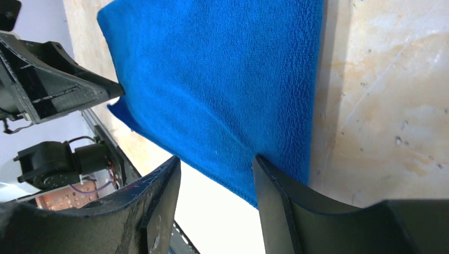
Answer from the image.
the blue towel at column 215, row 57 distance along gripper axis (cm): 6.0
sideways offset of the blue towel from fingertips (cm): 0.2 to the left
